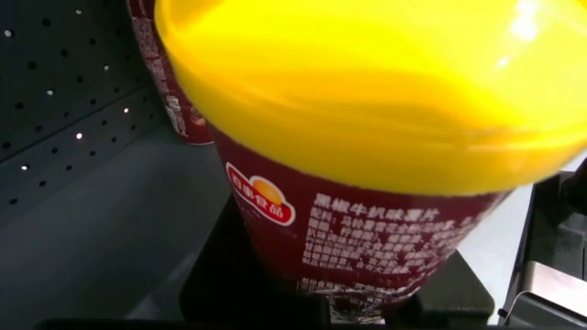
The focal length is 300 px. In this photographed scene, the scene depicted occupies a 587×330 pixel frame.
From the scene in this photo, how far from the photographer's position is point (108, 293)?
239mm

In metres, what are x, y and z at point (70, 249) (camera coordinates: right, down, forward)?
(-0.193, 0.070, 0.256)

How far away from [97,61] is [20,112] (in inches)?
2.90

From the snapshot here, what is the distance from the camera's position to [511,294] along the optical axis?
15.43 inches

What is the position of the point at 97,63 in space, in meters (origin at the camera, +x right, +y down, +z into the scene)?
(-0.179, -0.096, 0.272)

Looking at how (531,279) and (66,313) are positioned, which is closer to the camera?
(66,313)

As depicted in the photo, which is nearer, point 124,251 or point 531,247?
point 124,251

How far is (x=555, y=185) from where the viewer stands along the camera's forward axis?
1.551 ft

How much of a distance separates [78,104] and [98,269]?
0.15 metres

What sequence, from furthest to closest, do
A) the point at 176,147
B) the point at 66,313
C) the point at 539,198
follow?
the point at 539,198, the point at 176,147, the point at 66,313

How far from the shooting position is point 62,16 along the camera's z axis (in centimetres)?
23.5

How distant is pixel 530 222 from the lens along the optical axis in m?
0.45

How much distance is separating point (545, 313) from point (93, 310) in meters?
0.49

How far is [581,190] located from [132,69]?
0.60 m

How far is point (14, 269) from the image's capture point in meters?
0.24

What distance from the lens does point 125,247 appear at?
10.42 inches

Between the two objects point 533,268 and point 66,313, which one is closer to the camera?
point 66,313

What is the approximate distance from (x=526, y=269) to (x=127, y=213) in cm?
49.1

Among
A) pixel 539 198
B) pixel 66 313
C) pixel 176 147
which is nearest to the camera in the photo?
pixel 66 313

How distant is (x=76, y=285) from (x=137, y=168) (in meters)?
0.12

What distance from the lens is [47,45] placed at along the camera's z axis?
0.23 metres

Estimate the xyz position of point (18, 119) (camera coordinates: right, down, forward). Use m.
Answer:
(-0.224, -0.040, 0.242)

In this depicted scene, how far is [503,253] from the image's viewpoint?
1.384 ft
